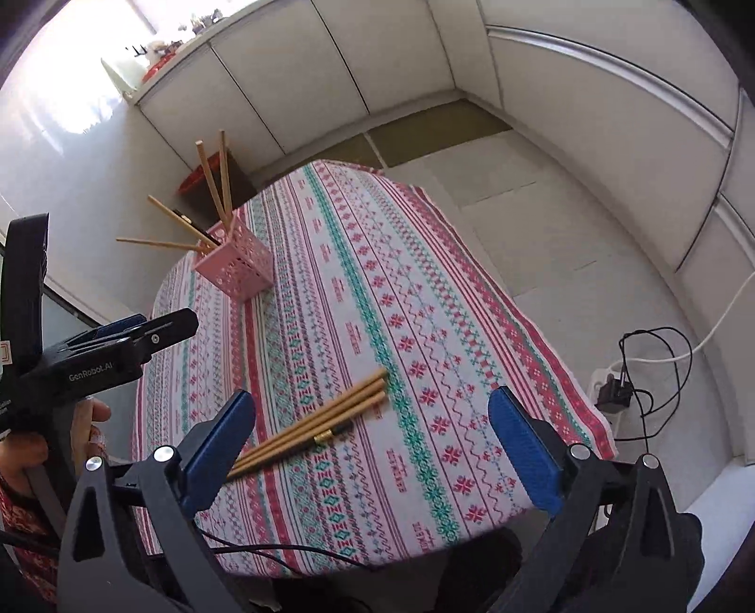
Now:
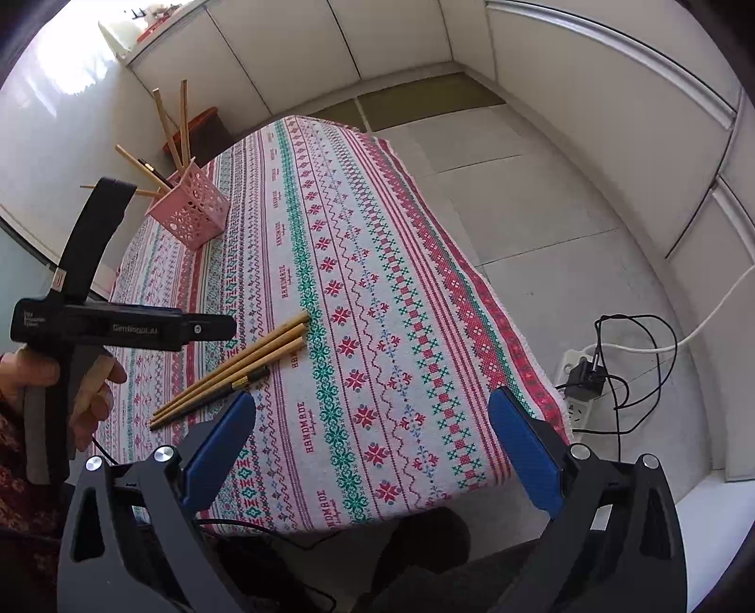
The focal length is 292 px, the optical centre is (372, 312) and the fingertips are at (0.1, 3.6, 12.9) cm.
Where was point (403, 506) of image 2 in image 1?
[489, 523]
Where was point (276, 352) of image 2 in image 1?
[359, 406]
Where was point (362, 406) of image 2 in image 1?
[448, 447]
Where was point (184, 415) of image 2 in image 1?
[258, 469]
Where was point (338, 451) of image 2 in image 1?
[430, 487]
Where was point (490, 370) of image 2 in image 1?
[550, 404]
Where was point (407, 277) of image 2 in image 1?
[474, 331]
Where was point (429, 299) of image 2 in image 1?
[495, 349]
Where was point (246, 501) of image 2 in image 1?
[339, 542]
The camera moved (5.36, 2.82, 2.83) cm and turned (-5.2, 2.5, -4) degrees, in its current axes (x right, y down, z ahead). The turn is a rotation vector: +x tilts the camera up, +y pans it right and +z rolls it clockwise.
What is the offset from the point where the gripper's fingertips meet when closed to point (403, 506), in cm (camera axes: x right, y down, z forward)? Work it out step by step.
Match in image 1: (489, 523)
Lens distortion: too large to triangulate
Depth ≈ 16.5 cm
Right of the camera ≈ 2.1 cm
Down from the camera ≈ 13.2 cm
From the fingertips = (right, down, depth) − fingertips = (2.1, 13.2, 16.5) − (0.1, 3.6, 12.9) = (2.0, 9.6, 3.6) cm
Between the fingers? no
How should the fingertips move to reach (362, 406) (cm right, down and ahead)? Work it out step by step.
Match in image 1: (448, 447)
Lens distortion: too large to triangulate
Depth ≈ 20.2 cm
Right of the camera ≈ -0.7 cm
Down from the camera ≈ 6.8 cm
From the fingertips = (right, down, depth) − fingertips = (-0.7, 6.8, 20.2) − (0.1, 3.6, 12.9) = (-0.8, 3.2, 7.3) cm
Between the fingers? no
